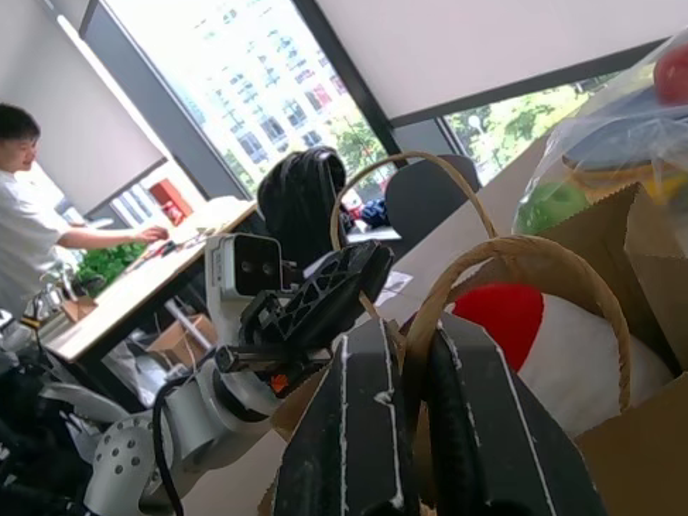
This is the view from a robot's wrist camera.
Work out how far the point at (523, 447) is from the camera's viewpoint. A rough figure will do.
63 mm.

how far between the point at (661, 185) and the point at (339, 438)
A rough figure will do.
480 mm.

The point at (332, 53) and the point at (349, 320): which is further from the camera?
The point at (332, 53).

